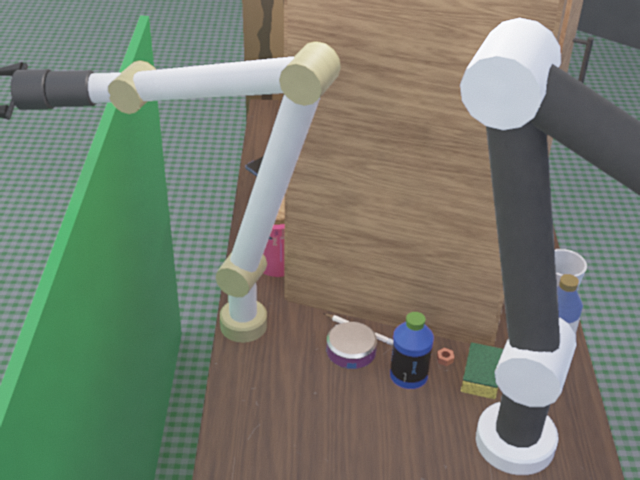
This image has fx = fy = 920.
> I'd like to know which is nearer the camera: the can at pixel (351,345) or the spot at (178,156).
The can at pixel (351,345) is closer.
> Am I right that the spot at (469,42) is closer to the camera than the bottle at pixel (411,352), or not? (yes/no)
Yes.
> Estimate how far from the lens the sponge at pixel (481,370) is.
Its depth is about 151 cm.
